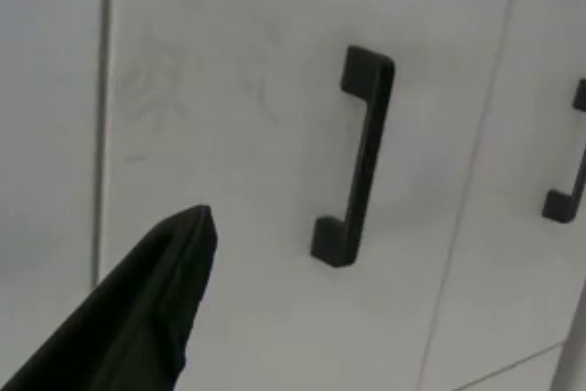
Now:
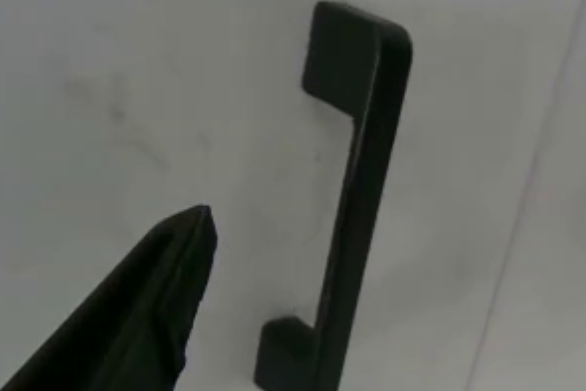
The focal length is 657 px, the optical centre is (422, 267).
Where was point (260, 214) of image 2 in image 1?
[317, 154]
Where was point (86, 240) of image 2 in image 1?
[239, 157]
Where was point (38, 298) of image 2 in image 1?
[217, 183]
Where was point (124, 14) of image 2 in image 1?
[264, 51]
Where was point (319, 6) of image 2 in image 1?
[350, 47]
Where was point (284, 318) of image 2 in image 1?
[327, 217]
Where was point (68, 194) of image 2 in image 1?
[234, 133]
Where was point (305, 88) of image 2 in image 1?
[342, 88]
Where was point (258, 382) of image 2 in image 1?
[311, 254]
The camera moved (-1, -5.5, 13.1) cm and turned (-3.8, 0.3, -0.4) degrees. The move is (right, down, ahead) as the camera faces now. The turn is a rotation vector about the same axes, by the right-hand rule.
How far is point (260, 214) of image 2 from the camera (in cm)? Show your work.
In image 1: (317, 154)
Lens distortion: small
With the camera's turn undone = (317, 154) rotated by (3.8, -0.3, 0.4) degrees = (313, 108)
Parallax in y = 108 - 214 = -106 px
Pixels from centre = 108 - 267 = -159 px
Depth = (focal length * move down - pixels from centre * move ahead) / parallax = (657 * (-5.5) - (-159) * 13.1) / (-106) = (-3613.5 - (-2082.9)) / (-106) = -1530.6 / (-106) = 14.4 cm
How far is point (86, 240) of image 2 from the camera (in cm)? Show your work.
In image 1: (239, 157)
Lens distortion: small
With the camera's turn undone = (239, 157) rotated by (3.8, -0.3, 0.4) degrees = (234, 110)
Parallax in x = 234 - 86 = 148 px
Pixels from centre = 234 - 422 = -188 px
Depth = (focal length * move right - pixels from centre * move ahead) / parallax = (657 * (-1) - (-188) * 13.1) / 148 = (-657 - (-2462.8)) / 148 = 1805.8 / 148 = 12.2 cm
